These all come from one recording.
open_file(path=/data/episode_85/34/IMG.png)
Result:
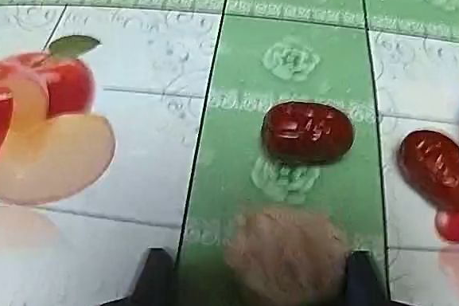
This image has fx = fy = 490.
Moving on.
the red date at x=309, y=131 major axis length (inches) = 1
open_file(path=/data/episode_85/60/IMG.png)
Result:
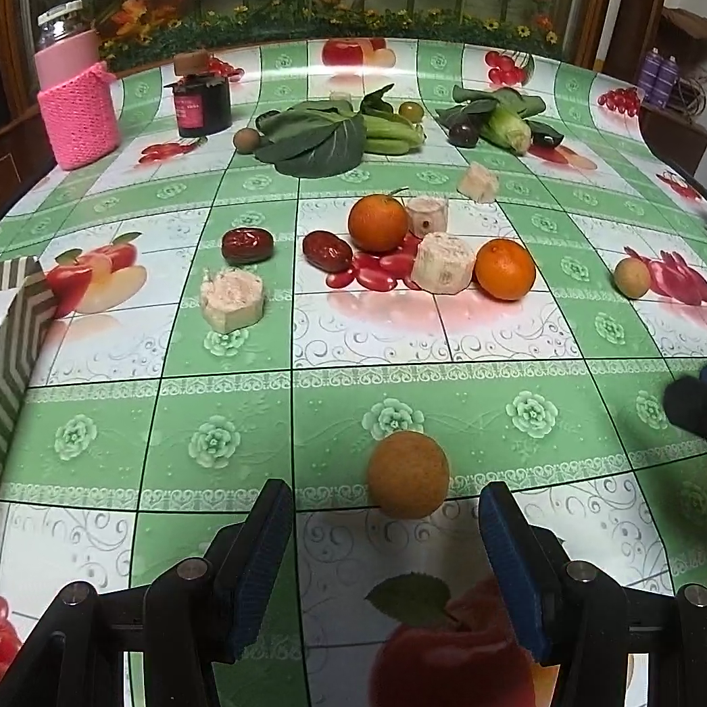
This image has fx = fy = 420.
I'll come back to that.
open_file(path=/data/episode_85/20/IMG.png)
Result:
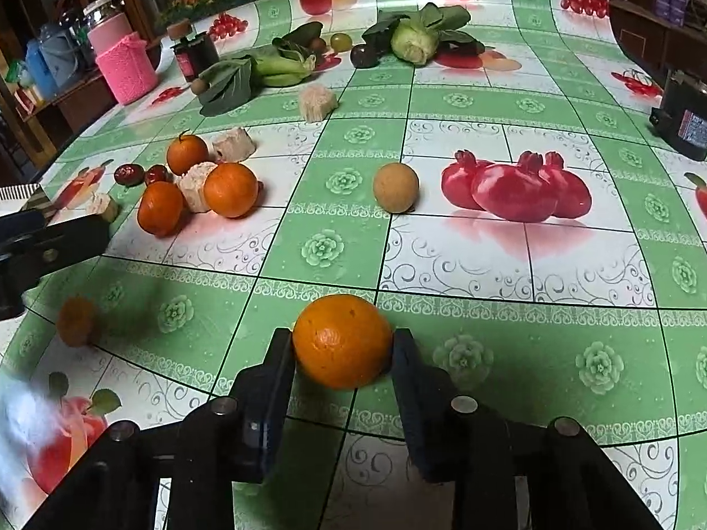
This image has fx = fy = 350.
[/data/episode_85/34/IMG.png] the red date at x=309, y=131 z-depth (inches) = 5
